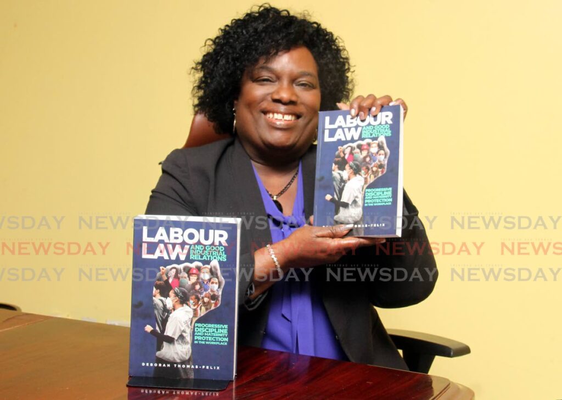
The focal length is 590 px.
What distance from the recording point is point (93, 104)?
2.52 m

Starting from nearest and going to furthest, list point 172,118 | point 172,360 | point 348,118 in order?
point 172,360, point 348,118, point 172,118

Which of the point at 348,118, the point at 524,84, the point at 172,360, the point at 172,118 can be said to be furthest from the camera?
the point at 172,118

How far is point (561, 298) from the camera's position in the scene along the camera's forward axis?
5.79ft

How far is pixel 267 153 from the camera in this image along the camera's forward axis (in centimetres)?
144

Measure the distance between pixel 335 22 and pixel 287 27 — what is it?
618 mm

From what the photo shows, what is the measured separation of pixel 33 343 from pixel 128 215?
1.41m

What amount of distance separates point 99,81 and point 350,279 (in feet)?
5.41

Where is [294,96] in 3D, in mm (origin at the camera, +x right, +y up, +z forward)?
(33, 242, 1387)

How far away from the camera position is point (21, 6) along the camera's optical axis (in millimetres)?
2688

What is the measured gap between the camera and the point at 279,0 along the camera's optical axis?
211cm

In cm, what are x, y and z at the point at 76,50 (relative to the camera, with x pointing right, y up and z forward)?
(-89, 65, 255)

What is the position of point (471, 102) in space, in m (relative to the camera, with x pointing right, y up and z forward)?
(0.60, 0.30, 1.84)

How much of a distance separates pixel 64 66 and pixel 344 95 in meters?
1.49

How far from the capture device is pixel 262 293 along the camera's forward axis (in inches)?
48.1

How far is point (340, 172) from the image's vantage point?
3.57ft

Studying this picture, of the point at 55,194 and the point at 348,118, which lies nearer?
the point at 348,118

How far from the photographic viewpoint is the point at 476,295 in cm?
188

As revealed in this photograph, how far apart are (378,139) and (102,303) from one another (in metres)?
1.84

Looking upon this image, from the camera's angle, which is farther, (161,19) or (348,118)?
(161,19)

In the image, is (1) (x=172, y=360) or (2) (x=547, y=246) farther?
(2) (x=547, y=246)

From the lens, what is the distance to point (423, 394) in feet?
2.79

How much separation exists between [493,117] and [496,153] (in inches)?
4.3
